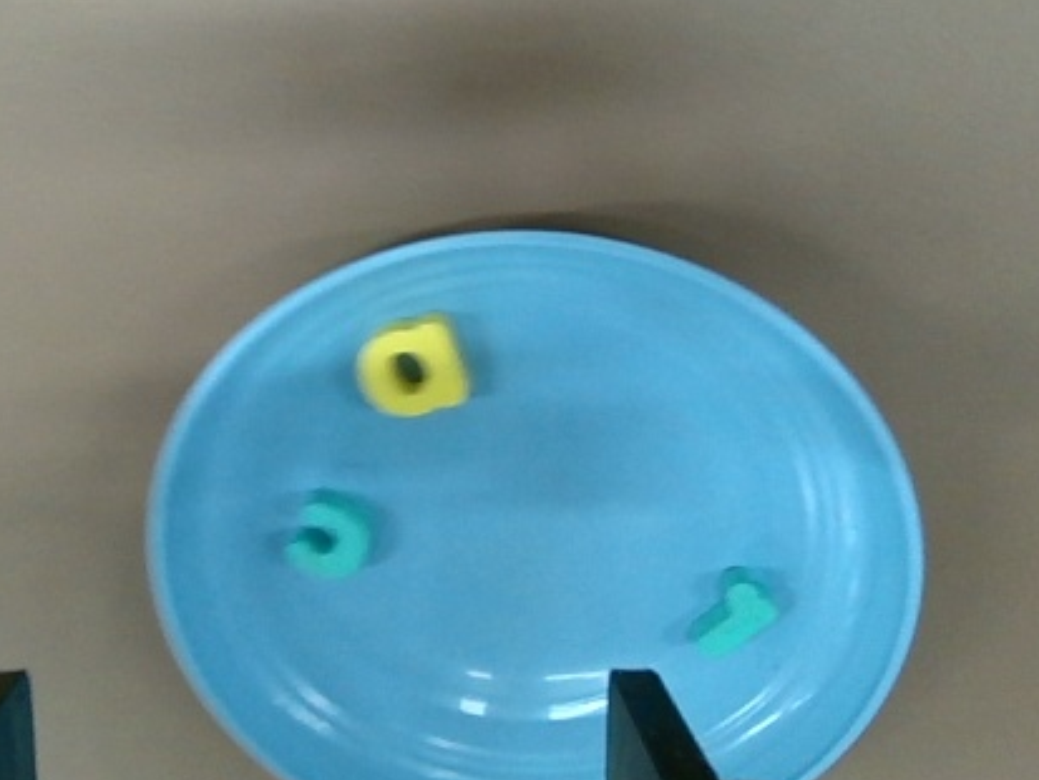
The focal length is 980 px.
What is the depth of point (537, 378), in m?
0.252
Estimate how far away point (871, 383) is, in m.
0.247
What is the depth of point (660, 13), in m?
0.220
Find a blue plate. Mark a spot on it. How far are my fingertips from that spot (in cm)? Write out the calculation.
Where the fingertips would meet: pixel (324, 691), depth ≈ 16.4 cm
Blue plate: pixel (665, 486), depth ≈ 25.9 cm
Ahead = object depth − fingertip depth = 25.9 − 16.4 = 9.5 cm
Right of the fingertips ≈ 8.5 cm
Down from the fingertips ≈ -1.9 cm
Distance = √(ahead² + right² + down²) = √(9.5² + 8.5² + (-1.9)²) = 12.9 cm
